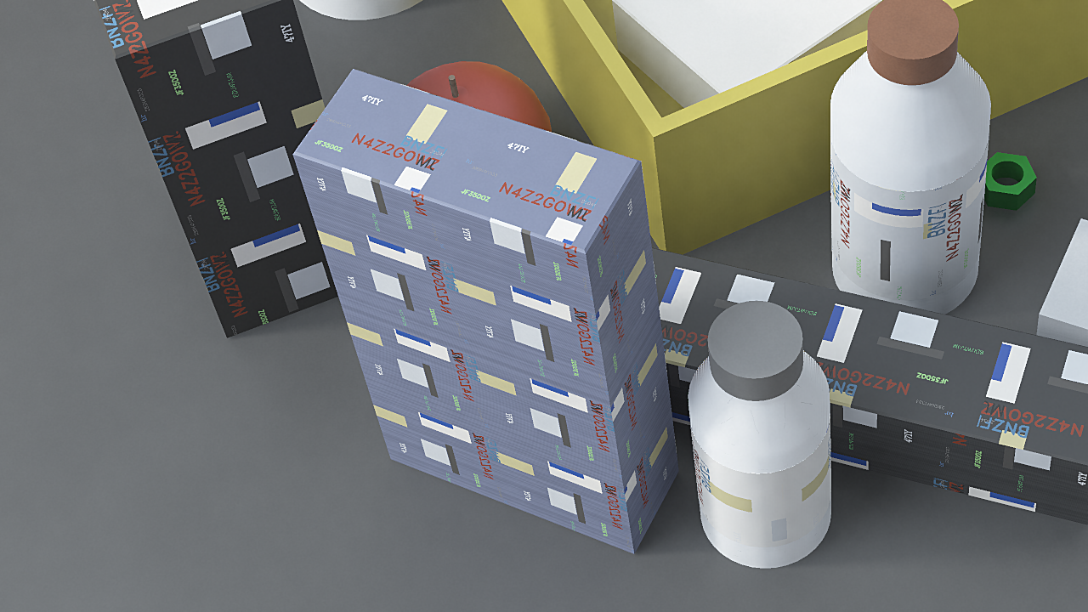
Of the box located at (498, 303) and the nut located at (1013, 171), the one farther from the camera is the nut.
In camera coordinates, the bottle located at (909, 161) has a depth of 75.1 cm.
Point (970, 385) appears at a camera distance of 76.0 cm.
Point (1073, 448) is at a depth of 74.1 cm.
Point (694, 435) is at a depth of 73.2 cm.
